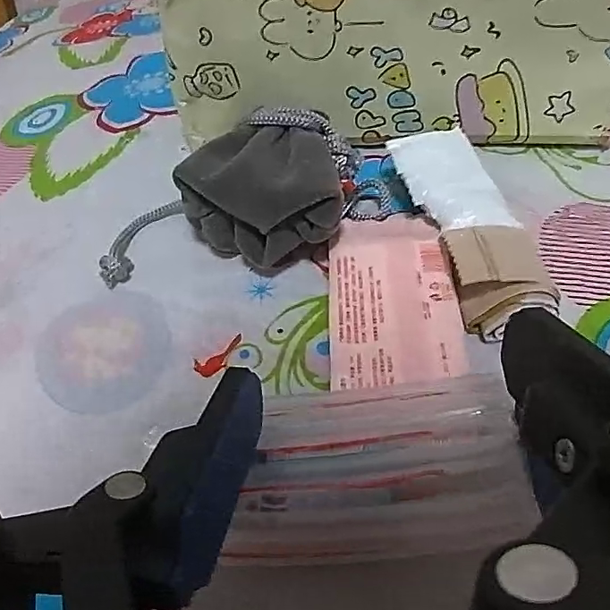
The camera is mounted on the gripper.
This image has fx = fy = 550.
<question>If the arm must grab whichever item is horizontally nearer the right edge of the image, which does it take, the pink pack or the grey drawstring pouch?</question>
<answer>The pink pack</answer>
<question>Is it untrue that the grey drawstring pouch is not left of the pink pack?</question>
<answer>Yes</answer>
<question>To centre the storage box at (406, 36) by trimming the frame, which side should I trim, left or right?</question>
<answer>Left</answer>
<question>Should the camera swing right or left to bring the storage box at (406, 36) toward the centre of the view?</question>
<answer>Right</answer>
